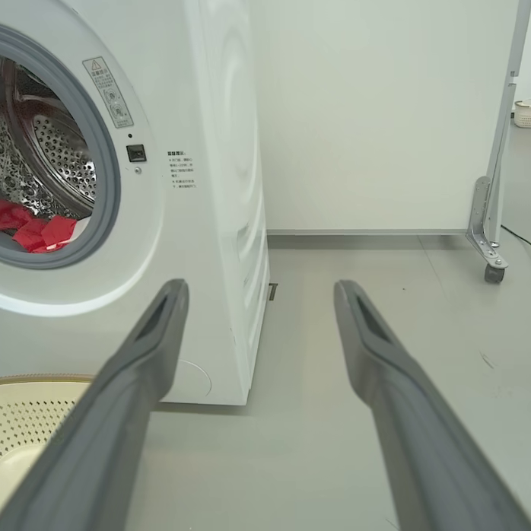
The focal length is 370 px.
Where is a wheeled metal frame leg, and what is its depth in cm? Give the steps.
Pixel: (481, 193)
Endpoints: (474, 187), (493, 282)
Apparent size = sqrt((493 - 474)^2 + (282 - 187)^2) = 97 px
Actual size ≈ 28.3 cm
Depth = focal length * actual size / apparent size = 370 * 28.3 / 97 = 107.9 cm
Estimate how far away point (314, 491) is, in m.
0.58
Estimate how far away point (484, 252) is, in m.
1.03
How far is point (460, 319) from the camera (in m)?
0.91
